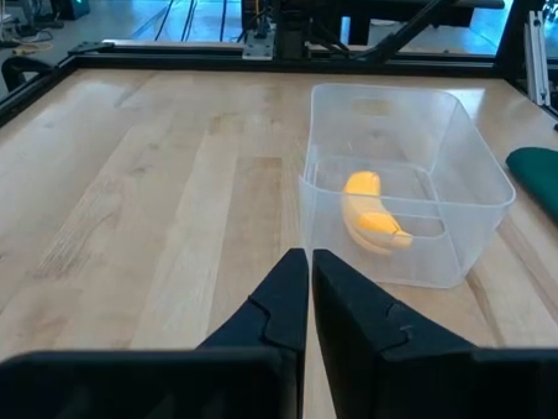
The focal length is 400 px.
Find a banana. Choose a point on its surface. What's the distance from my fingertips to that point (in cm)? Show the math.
Where the fingertips would meet: pixel (312, 270), depth ≈ 11.0 cm
Banana: pixel (377, 232), depth ≈ 27.4 cm
Ahead = object depth − fingertip depth = 27.4 − 11.0 = 16.4 cm
Right of the fingertips ≈ 6.0 cm
Down from the fingertips ≈ 0.3 cm
Straight-line distance = √(ahead² + right² + down²) = √(16.4² + 6.0² + 0.3²) = 17.5 cm
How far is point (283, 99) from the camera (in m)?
0.573
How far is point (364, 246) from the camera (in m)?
0.289
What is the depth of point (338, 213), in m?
0.271
